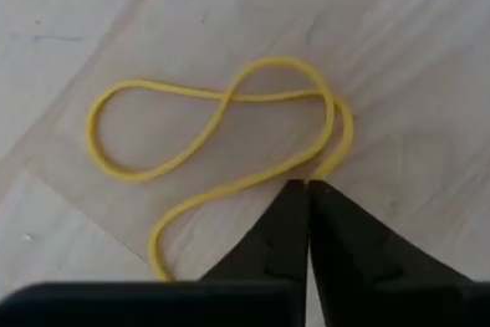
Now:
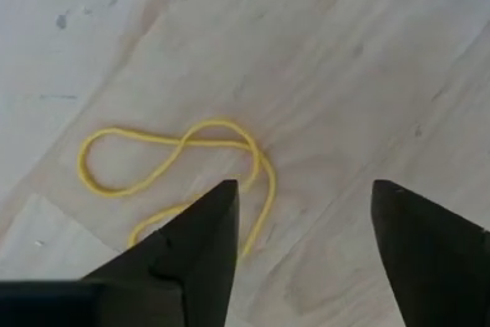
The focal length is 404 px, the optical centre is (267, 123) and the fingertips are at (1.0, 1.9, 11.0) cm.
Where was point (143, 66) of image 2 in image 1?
out of view
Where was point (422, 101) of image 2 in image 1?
out of view
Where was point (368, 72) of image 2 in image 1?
out of view
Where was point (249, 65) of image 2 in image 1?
out of view
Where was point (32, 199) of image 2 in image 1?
[22, 180]
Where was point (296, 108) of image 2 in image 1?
[394, 58]
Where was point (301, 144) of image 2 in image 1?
[399, 110]
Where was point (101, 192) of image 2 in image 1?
[115, 171]
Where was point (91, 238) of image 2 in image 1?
[99, 232]
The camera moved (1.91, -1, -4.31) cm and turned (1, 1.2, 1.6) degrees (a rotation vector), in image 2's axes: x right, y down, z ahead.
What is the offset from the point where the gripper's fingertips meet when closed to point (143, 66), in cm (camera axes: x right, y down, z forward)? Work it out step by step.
Match in image 1: out of view, so can't triangulate
Depth ≈ 14.7 cm
Right of the camera = (x − centre x) × depth ÷ focal length = (143 − 267) × 14.7 ÷ 404 = -4.5 cm
Down from the camera = (y − centre y) × depth ÷ focal length = (66 − 123) × 14.7 ÷ 404 = -2.1 cm
From the fingertips = (right, down, depth) − fingertips = (-4.5, -2.1, 14.7) − (1.0, 1.9, 11.0) = (-5.5, -4.0, 3.7) cm
Would closing now pinch that exact spot? no
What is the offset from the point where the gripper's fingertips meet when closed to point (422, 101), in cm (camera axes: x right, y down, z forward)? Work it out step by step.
Match in image 1: out of view, so can't triangulate
Depth ≈ 14.3 cm
Right of the camera = (x − centre x) × depth ÷ focal length = (422 − 267) × 14.3 ÷ 404 = 5.5 cm
Down from the camera = (y − centre y) × depth ÷ focal length = (101 − 123) × 14.3 ÷ 404 = -0.8 cm
From the fingertips = (right, down, depth) − fingertips = (5.5, -0.8, 14.3) − (1.0, 1.9, 11.0) = (4.5, -2.7, 3.3) cm
Would closing now pinch that exact spot? no
